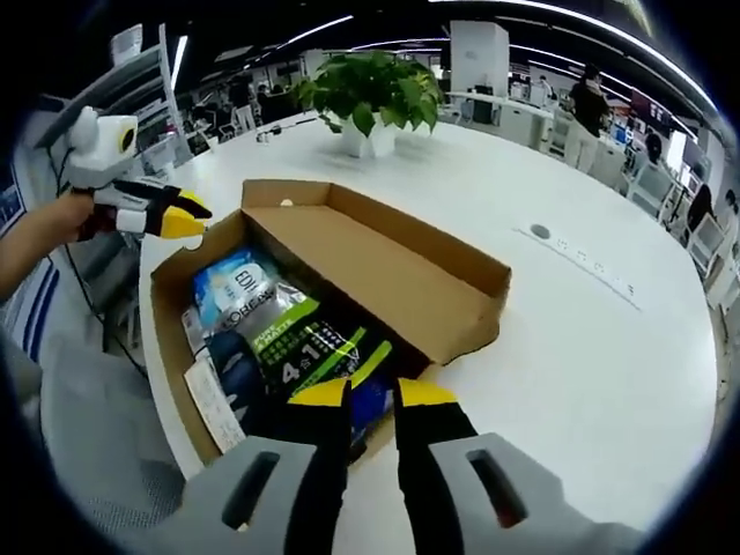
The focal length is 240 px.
From where the camera sits, does point (370,335) lie nearer than point (272,297)?
=> Yep.
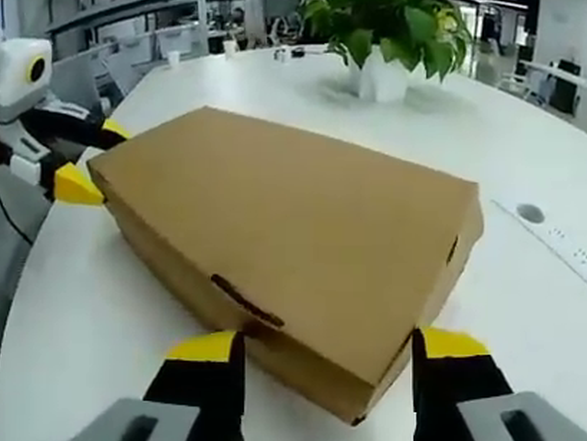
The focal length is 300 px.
From where the camera sits, does point (81,263) lie nearer than point (501,191)?
=> Yep.
